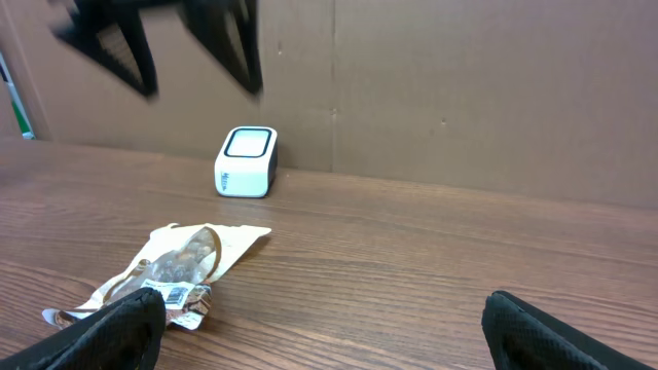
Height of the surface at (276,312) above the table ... 0 mm
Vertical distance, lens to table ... 262 mm
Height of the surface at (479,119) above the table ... 127 mm
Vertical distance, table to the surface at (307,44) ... 235 mm
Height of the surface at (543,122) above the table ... 131 mm
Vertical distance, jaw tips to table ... 190 mm
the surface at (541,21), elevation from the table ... 275 mm
